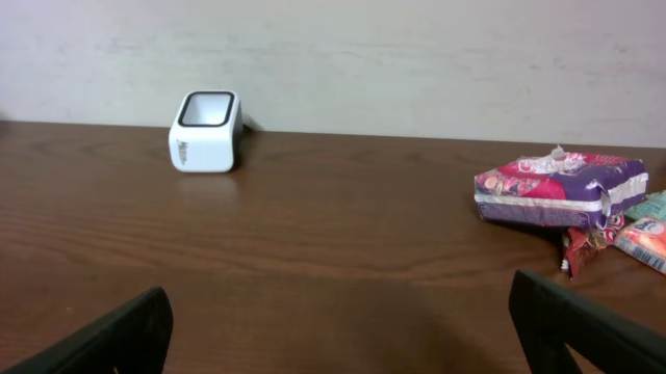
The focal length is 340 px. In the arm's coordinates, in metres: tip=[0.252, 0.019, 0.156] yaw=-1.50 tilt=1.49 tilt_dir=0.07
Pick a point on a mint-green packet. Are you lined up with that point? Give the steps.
Mint-green packet: pixel (652, 207)
Where the gripper would land if it went straight down: below the image
Error right in the image ≈ 0.349 m
Error up in the image ≈ 0.242 m
Image right, in the arm's axes = (cos(yaw), sin(yaw)) = (cos(-1.50), sin(-1.50)) = (0.071, -0.997)
Image up, in the arm's axes = (-sin(yaw), cos(yaw)) = (0.997, 0.071)
Move = error right * image right + error up * image up = 0.349 * (0.071, -0.997) + 0.242 * (0.997, 0.071) = (0.266, -0.331) m
Goal = tip + move = (0.252, 0.019) + (0.266, -0.331) = (0.518, -0.312) m
Length of the move = sqrt(0.266^2 + (-0.331)^2) = 0.425 m
Lined up (within 0.02 m)? 0.425 >= 0.02, so no
